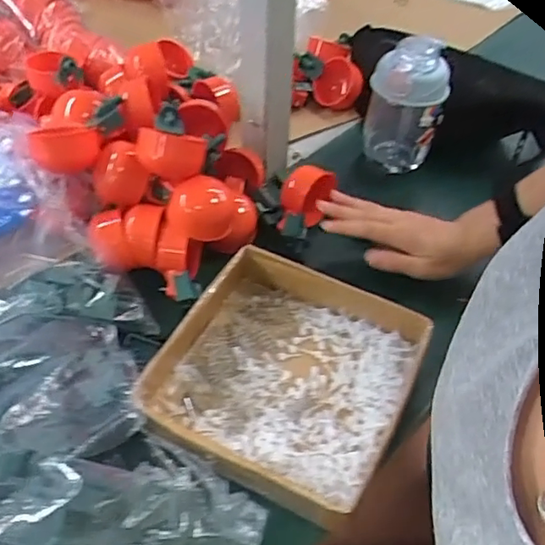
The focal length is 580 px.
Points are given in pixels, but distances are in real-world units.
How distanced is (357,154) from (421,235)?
8.20 inches

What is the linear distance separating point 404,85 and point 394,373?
0.302 m

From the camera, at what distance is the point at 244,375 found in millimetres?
491

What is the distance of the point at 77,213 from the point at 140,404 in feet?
0.764

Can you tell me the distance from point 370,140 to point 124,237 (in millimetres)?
342

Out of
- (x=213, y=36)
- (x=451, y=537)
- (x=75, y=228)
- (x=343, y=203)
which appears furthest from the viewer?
(x=213, y=36)

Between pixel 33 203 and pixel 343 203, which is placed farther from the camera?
pixel 343 203

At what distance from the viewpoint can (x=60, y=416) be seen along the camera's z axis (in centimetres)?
40.2

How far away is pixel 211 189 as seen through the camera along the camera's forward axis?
549 mm

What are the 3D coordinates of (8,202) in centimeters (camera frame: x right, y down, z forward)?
(-21.0, -5.5, 46.3)

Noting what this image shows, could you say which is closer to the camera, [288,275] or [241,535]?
[241,535]

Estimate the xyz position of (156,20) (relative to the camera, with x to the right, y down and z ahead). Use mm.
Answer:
(-200, -435, 1006)

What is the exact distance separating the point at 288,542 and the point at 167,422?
12.3cm

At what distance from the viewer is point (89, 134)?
0.545 metres

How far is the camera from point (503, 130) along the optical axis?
0.707m

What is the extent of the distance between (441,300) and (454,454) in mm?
255

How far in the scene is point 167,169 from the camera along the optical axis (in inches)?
20.78

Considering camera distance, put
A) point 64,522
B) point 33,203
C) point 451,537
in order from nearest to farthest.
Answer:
point 451,537
point 64,522
point 33,203

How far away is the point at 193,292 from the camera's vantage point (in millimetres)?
543

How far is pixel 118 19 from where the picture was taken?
1011 millimetres

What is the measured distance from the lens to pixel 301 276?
1.755 feet

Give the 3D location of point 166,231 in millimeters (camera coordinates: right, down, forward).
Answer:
(-100, -38, 546)

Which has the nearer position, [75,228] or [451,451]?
[451,451]
